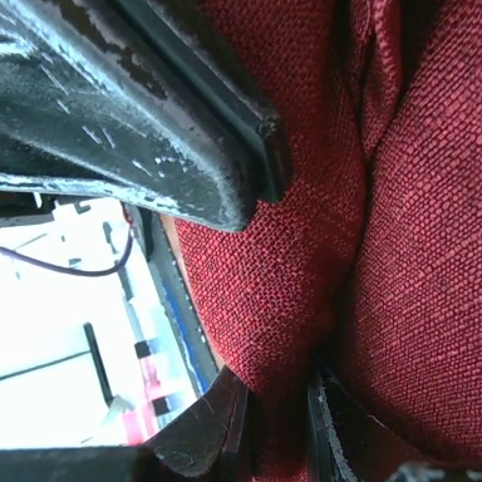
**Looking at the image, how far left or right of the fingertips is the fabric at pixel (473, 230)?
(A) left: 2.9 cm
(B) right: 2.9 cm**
(B)

